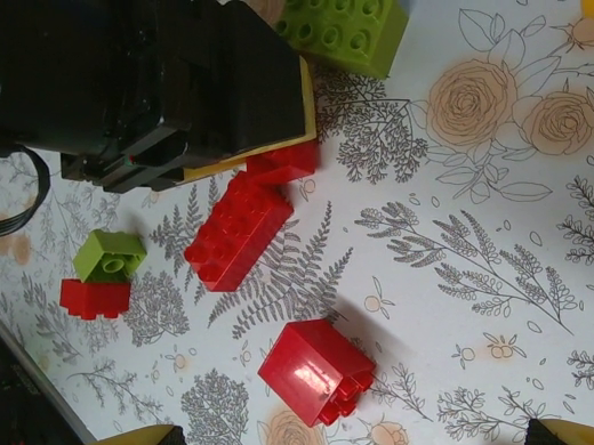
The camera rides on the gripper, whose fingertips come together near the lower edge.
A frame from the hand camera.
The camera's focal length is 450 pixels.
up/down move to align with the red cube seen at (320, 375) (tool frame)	5.3 cm down
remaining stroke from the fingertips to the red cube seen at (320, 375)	9.1 cm
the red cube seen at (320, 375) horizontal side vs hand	left
